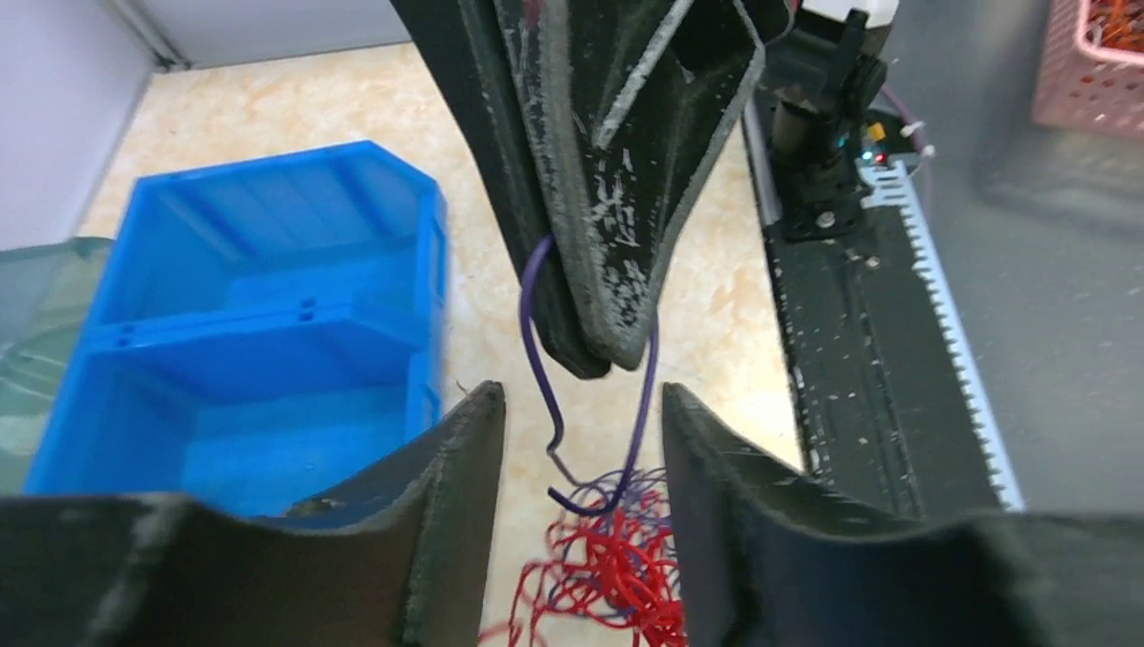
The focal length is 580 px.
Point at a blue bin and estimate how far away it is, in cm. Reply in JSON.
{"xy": [251, 380], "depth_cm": 46.0}
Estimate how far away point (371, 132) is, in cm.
63.2
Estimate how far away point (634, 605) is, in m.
0.382
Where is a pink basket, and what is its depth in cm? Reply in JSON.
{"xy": [1090, 81], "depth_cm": 46.4}
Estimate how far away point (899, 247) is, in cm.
48.1
